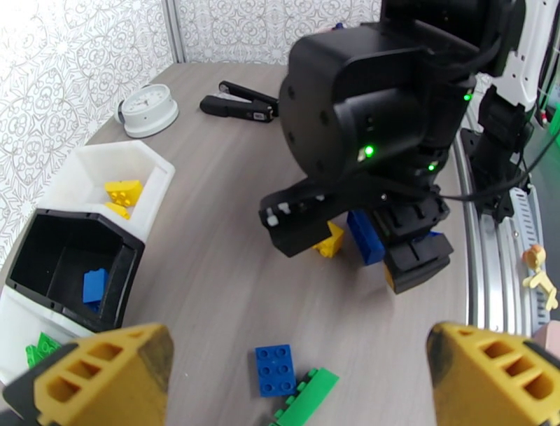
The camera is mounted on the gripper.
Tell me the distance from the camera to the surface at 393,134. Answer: Depth: 12 cm.
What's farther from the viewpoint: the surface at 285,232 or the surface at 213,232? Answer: Looks like the surface at 213,232.
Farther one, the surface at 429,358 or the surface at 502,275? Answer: Looks like the surface at 502,275.
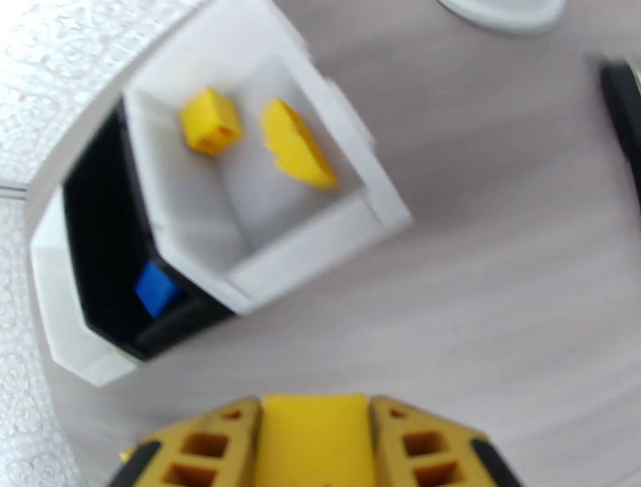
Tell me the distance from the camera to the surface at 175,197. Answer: Depth: 19 cm.
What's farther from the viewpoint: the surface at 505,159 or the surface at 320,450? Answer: Looks like the surface at 505,159.
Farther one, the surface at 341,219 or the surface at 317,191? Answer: Looks like the surface at 317,191.
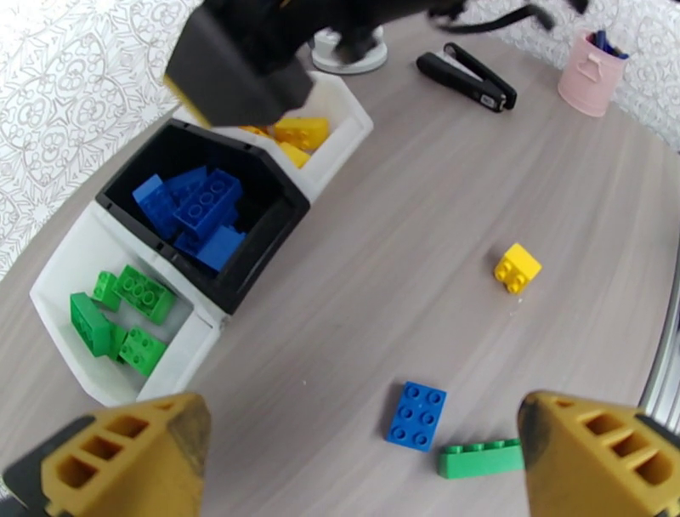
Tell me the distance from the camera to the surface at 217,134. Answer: Depth: 30 cm.
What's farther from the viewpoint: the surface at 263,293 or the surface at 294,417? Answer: Looks like the surface at 263,293.
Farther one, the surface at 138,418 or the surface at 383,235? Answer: Looks like the surface at 383,235.
